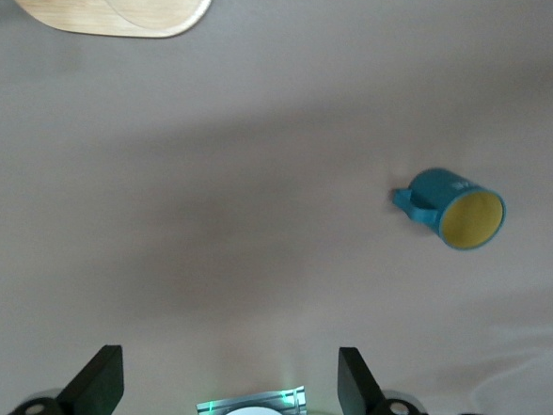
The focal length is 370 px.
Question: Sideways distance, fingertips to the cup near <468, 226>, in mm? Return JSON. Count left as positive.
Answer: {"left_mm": -280}

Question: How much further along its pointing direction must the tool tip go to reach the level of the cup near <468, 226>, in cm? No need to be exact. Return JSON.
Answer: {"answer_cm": 30}

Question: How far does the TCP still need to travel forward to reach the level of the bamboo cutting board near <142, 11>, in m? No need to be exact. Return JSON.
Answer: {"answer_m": 0.25}

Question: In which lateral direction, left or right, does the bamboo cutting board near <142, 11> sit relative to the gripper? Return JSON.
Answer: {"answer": "left"}

